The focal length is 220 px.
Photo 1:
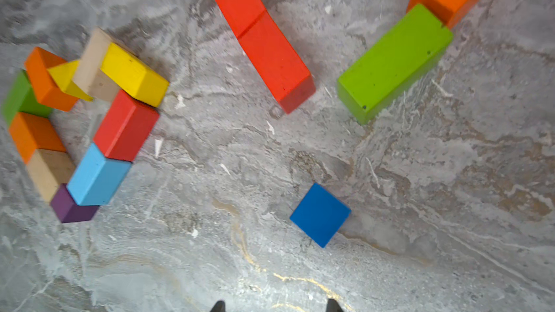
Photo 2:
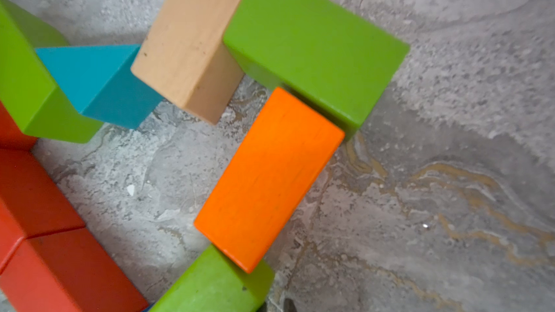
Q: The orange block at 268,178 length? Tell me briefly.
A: 6.0 centimeters or so.
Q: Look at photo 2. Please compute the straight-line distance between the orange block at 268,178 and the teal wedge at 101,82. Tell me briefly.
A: 8.3 centimeters
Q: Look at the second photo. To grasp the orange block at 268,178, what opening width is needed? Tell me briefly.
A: roughly 3.0 centimeters
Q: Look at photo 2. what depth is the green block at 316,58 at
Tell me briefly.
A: About 7.7 centimeters.
